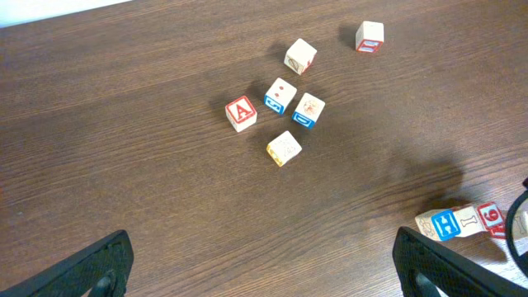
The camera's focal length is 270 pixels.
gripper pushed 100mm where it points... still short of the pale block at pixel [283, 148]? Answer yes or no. Yes.
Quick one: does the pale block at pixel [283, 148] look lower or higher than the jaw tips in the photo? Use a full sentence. In the photo, the pale block at pixel [283, 148] appears higher than the jaw tips.
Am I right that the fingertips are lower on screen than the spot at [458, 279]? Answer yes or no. No.
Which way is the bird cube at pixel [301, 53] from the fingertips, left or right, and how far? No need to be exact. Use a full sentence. The left/right displacement of the bird cube at pixel [301, 53] relative to the tool tip is 51mm right.
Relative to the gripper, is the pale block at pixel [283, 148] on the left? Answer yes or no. No.
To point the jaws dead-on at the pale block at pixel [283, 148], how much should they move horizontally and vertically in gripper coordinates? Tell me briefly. Shift 23mm right and 74mm down.
